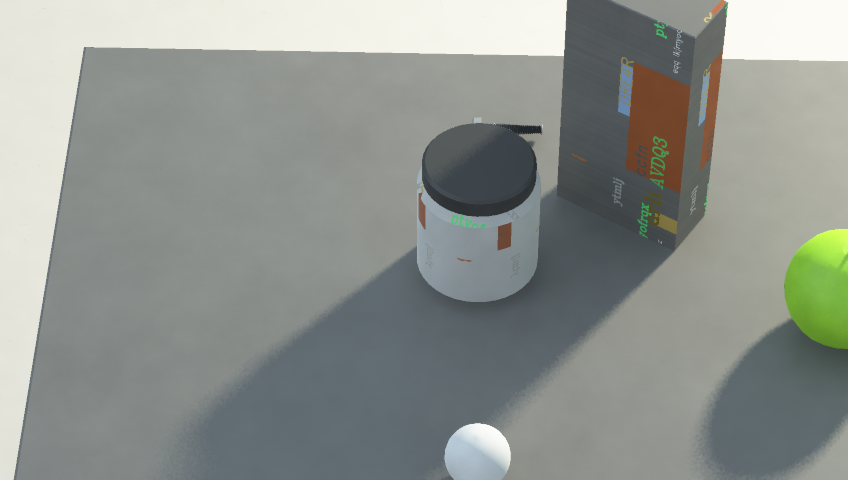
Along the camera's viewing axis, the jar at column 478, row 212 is 1.72m out.
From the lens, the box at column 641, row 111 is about 1.75m away.
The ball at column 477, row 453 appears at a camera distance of 1.65m.
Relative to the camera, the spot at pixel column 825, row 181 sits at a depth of 1.86m.
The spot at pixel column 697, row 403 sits 1.72m from the camera.
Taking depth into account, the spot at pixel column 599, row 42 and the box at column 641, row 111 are 0.05m apart.
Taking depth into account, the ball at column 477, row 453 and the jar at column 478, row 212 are 0.16m apart.
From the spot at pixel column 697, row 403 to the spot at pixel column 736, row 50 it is 1.23m.
